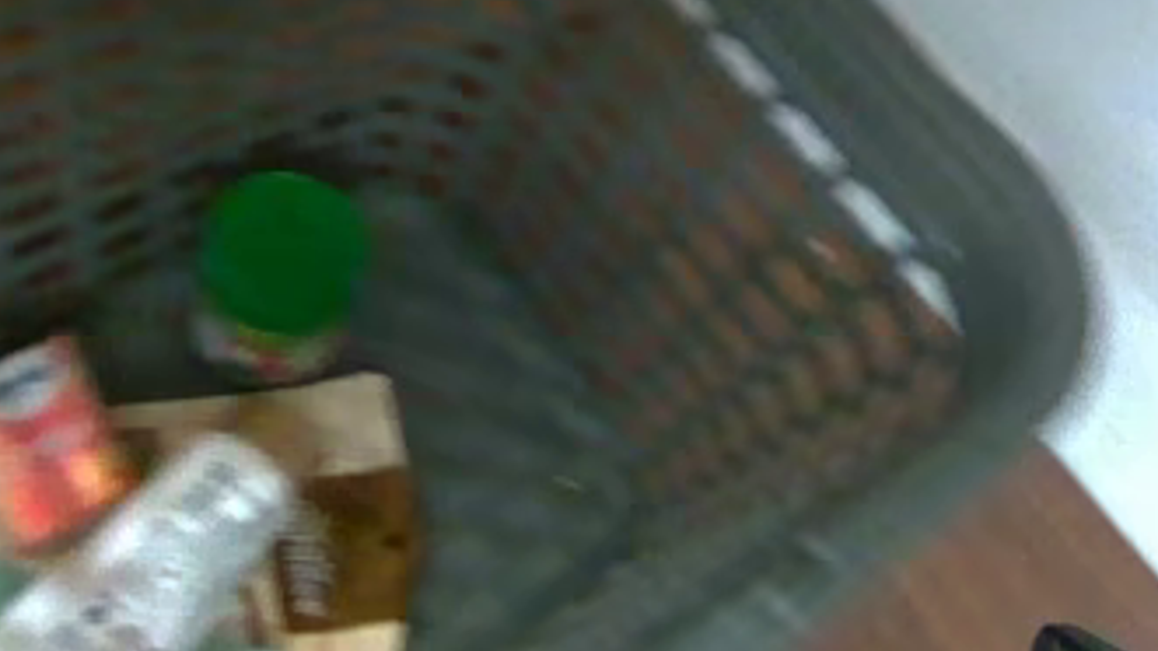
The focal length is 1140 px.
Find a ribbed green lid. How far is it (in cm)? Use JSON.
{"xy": [288, 236], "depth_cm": 46.9}
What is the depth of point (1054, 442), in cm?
66.8
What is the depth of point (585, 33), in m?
0.456
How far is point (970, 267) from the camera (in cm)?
35.1
